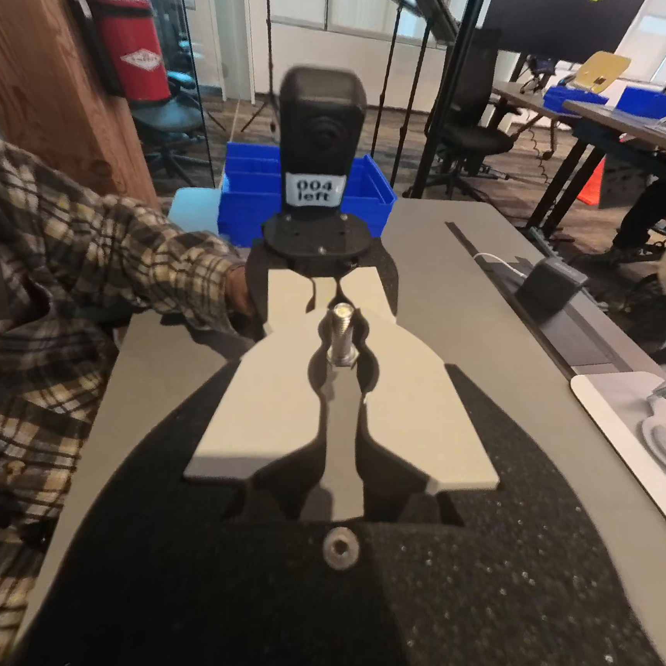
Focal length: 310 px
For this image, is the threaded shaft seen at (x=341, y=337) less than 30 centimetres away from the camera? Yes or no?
yes

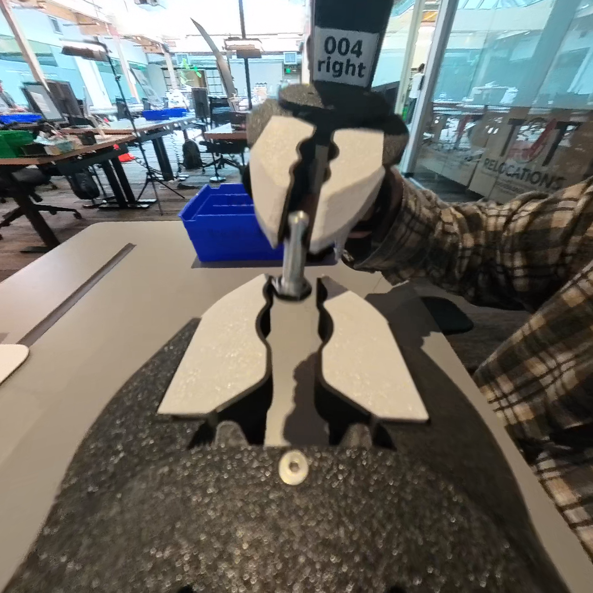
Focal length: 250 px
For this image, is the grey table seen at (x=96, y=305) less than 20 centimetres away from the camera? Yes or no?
no

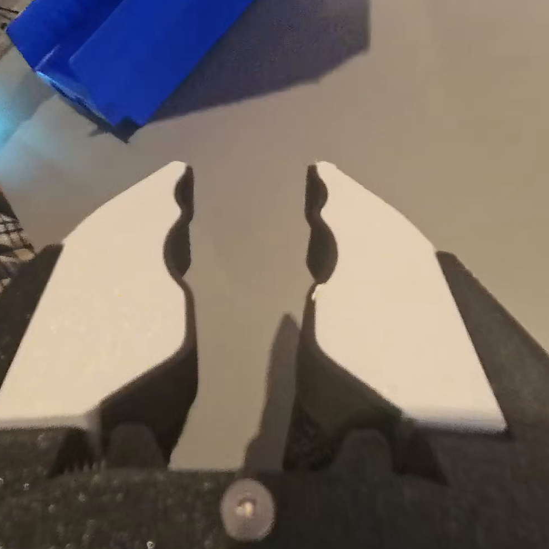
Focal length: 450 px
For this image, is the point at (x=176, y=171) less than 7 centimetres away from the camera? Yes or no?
no

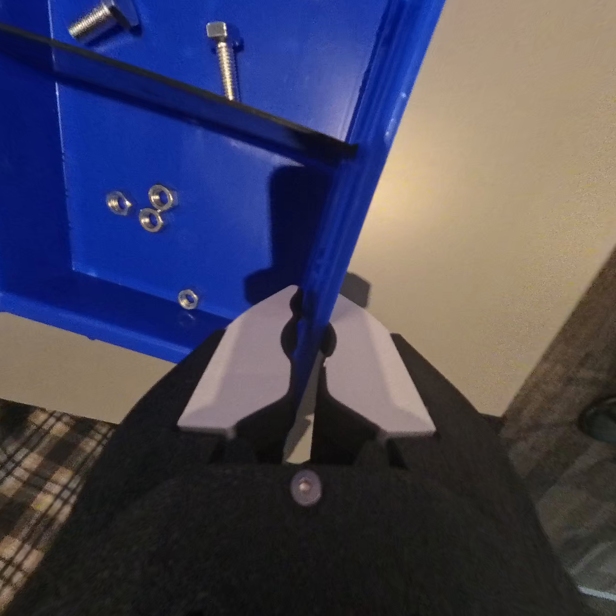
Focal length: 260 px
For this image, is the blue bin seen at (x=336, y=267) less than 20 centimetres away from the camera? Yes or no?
yes

